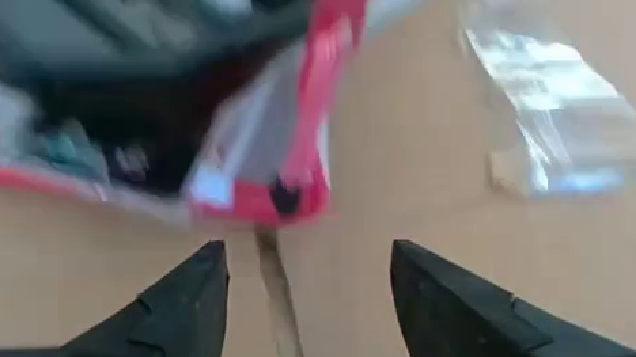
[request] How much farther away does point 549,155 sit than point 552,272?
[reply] 0.031 m
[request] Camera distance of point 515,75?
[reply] 0.249 m
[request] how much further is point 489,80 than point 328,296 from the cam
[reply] 0.074 m
